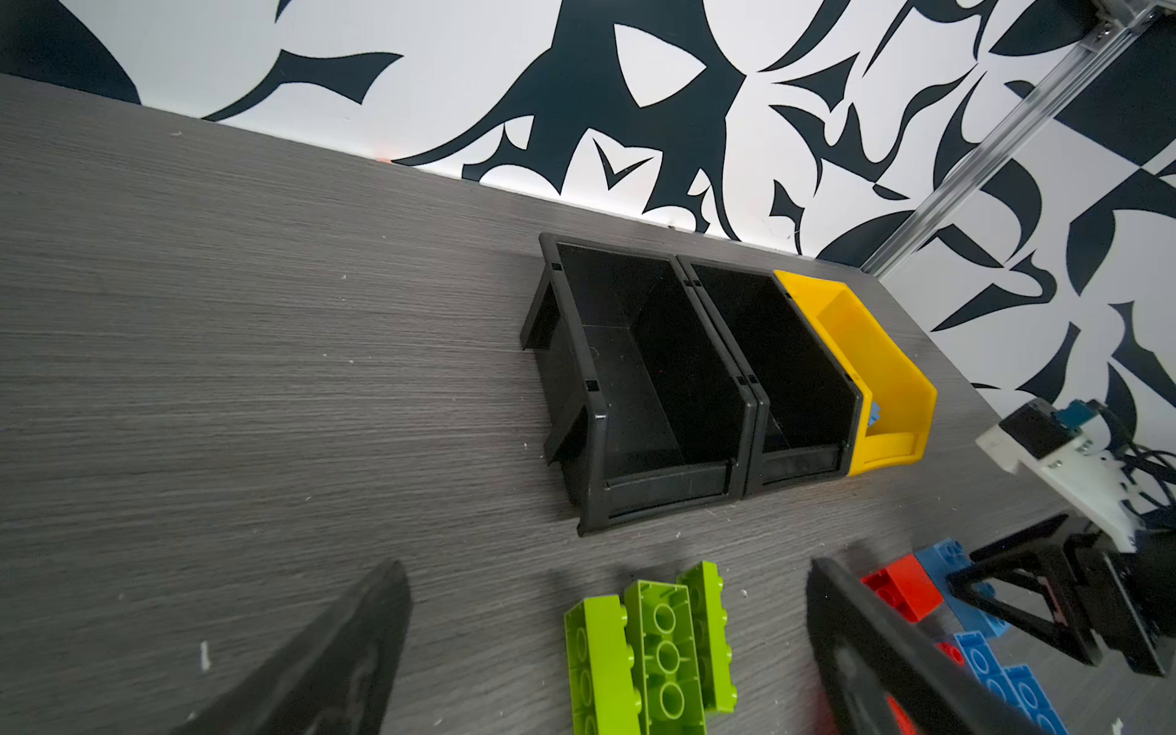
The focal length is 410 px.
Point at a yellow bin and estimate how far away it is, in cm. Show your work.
Location: (892, 384)
Edges: (837, 281), (904, 464)
Apparent span = √((904 − 837)² + (464 − 281)²) = 195 px
Physical span ≈ 18.4 cm
Depth = focal length × physical span ÷ apparent span = 410 × 18.4 ÷ 195 = 38.7 cm
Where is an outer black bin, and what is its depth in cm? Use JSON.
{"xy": [651, 402], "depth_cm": 34.2}
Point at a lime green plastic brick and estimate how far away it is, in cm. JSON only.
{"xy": [659, 631], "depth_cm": 21.1}
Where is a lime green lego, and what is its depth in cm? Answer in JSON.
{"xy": [606, 700], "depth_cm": 17.7}
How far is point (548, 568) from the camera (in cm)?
23.2
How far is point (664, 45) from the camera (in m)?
0.454
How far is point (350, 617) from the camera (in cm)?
7.7
